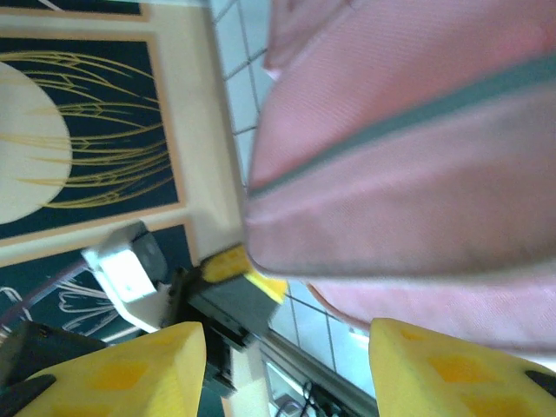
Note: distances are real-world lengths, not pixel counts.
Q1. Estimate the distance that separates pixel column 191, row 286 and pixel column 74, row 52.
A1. about 53.7 cm

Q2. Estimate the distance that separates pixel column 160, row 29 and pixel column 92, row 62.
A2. about 14.0 cm

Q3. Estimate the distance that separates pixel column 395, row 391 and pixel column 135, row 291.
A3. about 19.3 cm

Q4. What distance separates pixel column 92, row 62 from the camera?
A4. about 58.9 cm

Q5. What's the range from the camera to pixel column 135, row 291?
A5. about 22.5 cm

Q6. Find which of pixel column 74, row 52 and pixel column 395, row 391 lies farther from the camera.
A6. pixel column 74, row 52

